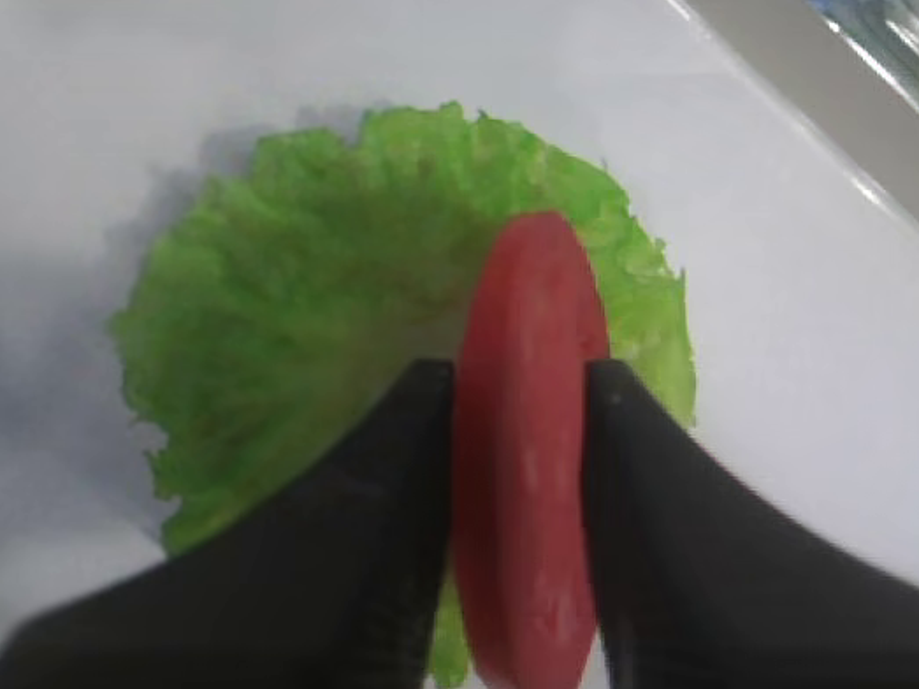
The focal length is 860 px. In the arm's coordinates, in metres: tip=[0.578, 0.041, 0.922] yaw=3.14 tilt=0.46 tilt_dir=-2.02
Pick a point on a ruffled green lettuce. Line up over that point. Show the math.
Ruffled green lettuce: pixel (322, 269)
Going straight down, the gripper lands at: (522, 423)
Error right in the picture ~ -0.029 m
Error up in the picture ~ 0.022 m
Picture right, in the arm's axes = (cos(yaw), sin(yaw)) = (cos(3.14), sin(3.14)) = (-1.000, 0.002)
Picture up, in the arm's axes = (-sin(yaw), cos(yaw)) = (-0.002, -1.000)
Move = error right * picture right + error up * picture up = -0.029 * (-1.000, 0.002) + 0.022 * (-0.002, -1.000) = (0.029, -0.022) m
Goal = tip + move = (0.578, 0.041) + (0.029, -0.022) = (0.607, 0.019) m
Distance to move = sqrt(0.029**2 + (-0.022)**2) = 0.036 m
Lined up to begin with (within 0.02 m)? 0.036 >= 0.02, so no
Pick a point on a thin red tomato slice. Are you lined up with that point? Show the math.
Thin red tomato slice: pixel (538, 322)
Going straight down, the gripper lands at: (522, 423)
Error right in the picture ~ 0.001 m
Error up in the picture ~ 0.015 m
Picture right, in the arm's axes = (cos(yaw), sin(yaw)) = (cos(3.14), sin(3.14)) = (-1.000, 0.002)
Picture up, in the arm's axes = (-sin(yaw), cos(yaw)) = (-0.002, -1.000)
Move = error right * picture right + error up * picture up = 0.001 * (-1.000, 0.002) + 0.015 * (-0.002, -1.000) = (-0.001, -0.015) m
Goal = tip + move = (0.578, 0.041) + (-0.001, -0.015) = (0.577, 0.026) m
Distance to move = sqrt((-0.001)**2 + (-0.015)**2) = 0.015 m
Lined up (within 0.02 m)? 0.015 < 0.02, so yes
